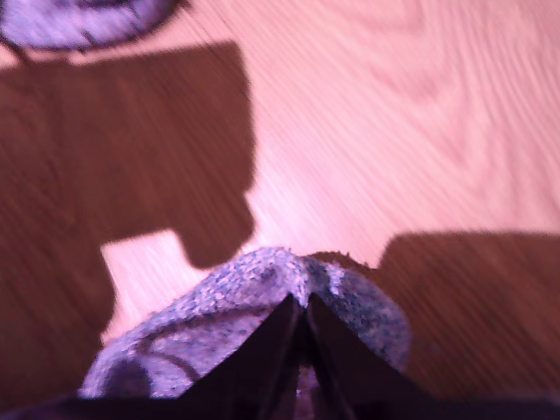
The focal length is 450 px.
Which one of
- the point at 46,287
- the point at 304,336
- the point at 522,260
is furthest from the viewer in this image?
the point at 46,287

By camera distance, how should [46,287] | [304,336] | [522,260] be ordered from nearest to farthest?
[304,336] → [522,260] → [46,287]

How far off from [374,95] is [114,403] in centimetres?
16.6

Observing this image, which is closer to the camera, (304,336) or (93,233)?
(304,336)

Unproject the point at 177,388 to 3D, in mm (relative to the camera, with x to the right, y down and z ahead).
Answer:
(-37, 65, 165)

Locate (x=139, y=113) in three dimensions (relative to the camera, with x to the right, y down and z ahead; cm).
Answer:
(-6.2, -4.3, 20.4)

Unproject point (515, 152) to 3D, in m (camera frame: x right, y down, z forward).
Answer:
(0.097, -0.024, 0.184)

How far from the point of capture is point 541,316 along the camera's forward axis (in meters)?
0.17

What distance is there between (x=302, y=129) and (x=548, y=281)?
0.384 feet

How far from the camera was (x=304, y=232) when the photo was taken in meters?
0.19

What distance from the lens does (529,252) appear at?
178mm

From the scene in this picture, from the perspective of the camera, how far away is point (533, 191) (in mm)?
181

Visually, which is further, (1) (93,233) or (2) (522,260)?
(1) (93,233)

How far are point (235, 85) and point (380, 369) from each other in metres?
0.15

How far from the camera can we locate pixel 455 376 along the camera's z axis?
0.18 m

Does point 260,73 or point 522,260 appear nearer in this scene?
point 522,260

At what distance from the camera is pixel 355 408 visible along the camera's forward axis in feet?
0.23

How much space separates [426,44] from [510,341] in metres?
0.13

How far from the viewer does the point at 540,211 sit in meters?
0.18

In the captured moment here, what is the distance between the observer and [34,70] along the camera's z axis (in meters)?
0.21

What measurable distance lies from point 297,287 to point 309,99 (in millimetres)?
96

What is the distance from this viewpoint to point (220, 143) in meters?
0.20

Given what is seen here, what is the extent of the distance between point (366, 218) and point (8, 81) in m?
0.17
